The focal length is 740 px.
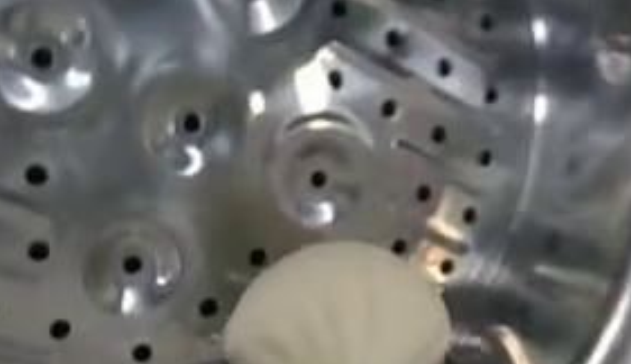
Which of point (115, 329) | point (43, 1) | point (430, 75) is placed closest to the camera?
point (43, 1)

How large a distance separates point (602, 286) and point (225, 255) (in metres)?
0.132

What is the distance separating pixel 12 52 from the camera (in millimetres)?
222

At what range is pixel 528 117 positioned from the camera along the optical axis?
0.285 m

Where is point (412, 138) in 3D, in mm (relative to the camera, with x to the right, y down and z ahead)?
(36, -16, 277)

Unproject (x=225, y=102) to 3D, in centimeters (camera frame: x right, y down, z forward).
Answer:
(-3.0, -2.7, 25.0)

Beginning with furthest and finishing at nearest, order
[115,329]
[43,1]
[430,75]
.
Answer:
1. [430,75]
2. [115,329]
3. [43,1]

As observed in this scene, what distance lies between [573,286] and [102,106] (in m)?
0.174

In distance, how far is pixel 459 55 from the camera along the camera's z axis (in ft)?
0.910

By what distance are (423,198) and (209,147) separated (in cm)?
8.5

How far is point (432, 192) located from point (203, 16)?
0.107m

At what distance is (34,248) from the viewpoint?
0.239m

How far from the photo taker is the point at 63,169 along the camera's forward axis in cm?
23.4

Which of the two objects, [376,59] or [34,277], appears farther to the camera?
[376,59]

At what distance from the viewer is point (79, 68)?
0.230 metres

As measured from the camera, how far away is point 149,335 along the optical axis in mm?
256

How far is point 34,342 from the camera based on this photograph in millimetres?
242

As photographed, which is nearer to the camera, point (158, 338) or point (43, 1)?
point (43, 1)

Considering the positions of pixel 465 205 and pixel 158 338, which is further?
pixel 465 205

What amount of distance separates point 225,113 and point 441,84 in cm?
8.2

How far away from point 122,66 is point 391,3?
0.098 meters

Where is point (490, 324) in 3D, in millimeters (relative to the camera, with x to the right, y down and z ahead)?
(67, 55, 283)

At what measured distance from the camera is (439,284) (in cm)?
29.1
